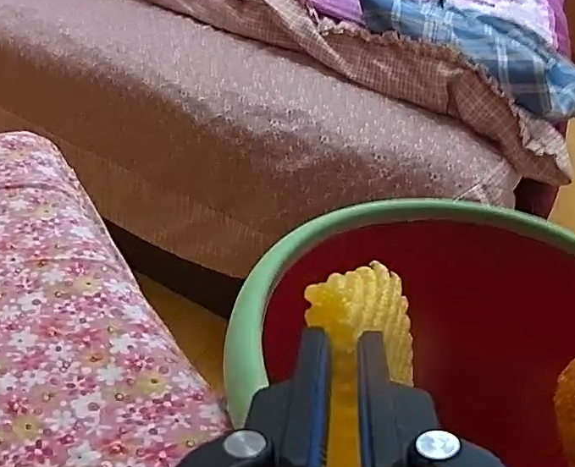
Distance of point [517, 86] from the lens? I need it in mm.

The camera is 587 mm from point [517, 86].

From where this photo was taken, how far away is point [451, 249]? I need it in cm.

Looks like 32.5 cm.

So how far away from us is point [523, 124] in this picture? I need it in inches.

Maybe 23.2 in.

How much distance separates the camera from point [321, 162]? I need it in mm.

Roughly 622 mm.

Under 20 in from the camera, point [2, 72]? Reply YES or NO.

NO

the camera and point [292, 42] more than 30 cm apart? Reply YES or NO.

YES

